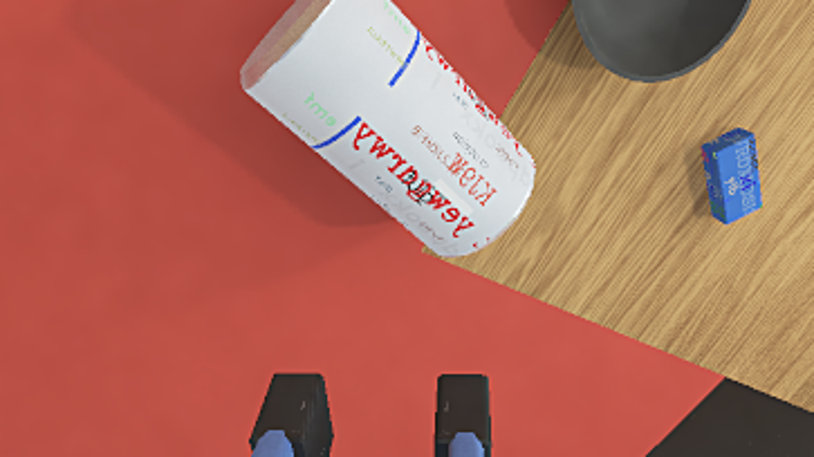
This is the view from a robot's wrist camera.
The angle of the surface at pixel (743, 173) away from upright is 90 deg.
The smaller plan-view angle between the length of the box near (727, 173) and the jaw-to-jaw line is 68 deg.
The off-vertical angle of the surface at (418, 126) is 78 deg.
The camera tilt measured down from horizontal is 63 deg.
